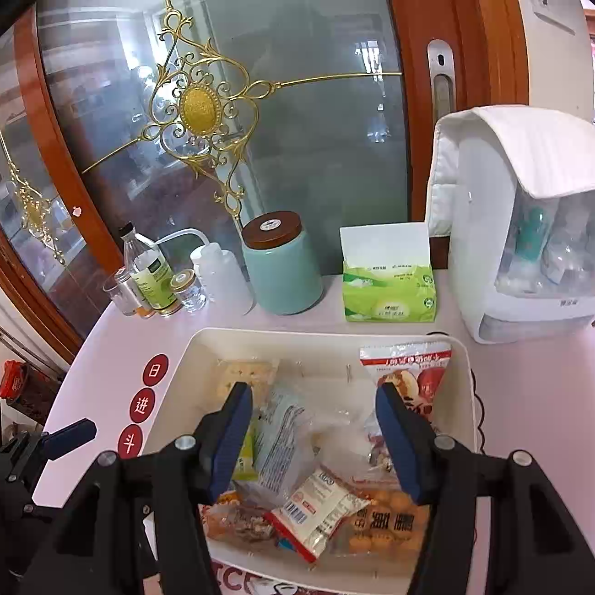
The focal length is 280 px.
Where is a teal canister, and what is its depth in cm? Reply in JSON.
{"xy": [283, 269], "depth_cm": 37.8}
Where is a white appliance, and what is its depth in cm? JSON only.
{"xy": [530, 255], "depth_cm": 27.0}
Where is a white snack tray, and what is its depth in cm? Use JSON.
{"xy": [324, 364], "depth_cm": 32.5}
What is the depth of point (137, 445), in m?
0.319
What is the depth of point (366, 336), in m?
0.279
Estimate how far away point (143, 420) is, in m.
0.347
